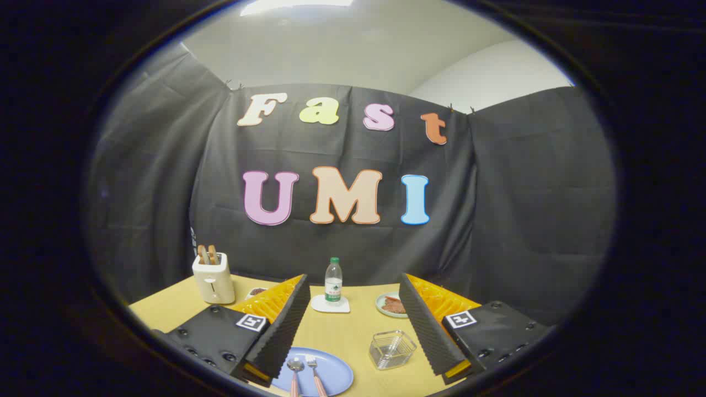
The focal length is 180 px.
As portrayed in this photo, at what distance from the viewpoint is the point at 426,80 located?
1559 millimetres

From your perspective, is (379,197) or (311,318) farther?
(379,197)

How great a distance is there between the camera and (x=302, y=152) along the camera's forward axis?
0.848 metres

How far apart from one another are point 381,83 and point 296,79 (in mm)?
1078

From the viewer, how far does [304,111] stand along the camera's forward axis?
2.815 feet

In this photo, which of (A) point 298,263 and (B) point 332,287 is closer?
(B) point 332,287

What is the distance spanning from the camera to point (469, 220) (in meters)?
0.932

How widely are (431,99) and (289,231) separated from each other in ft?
6.419

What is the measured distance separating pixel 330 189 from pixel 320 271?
1.527 ft

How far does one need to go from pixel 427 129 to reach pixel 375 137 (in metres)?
0.355

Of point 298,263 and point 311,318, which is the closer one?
point 311,318

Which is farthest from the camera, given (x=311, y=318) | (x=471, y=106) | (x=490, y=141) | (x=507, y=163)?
(x=471, y=106)

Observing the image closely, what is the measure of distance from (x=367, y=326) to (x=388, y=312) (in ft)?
0.316

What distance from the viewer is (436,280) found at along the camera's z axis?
90.9cm

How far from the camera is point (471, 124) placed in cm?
96.9

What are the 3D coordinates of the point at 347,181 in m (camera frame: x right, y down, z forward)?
(-0.045, -0.139, 0.877)

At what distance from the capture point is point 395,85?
71.26 inches

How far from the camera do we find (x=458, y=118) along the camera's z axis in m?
0.991

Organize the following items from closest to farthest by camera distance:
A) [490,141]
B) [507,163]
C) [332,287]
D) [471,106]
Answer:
[332,287], [507,163], [490,141], [471,106]

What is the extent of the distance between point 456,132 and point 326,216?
3.386 ft

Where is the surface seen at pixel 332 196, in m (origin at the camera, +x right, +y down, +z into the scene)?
(-0.118, -0.051, 0.861)

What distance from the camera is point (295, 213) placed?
0.830 m

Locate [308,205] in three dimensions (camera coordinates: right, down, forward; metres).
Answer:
(-0.233, -0.003, 0.841)
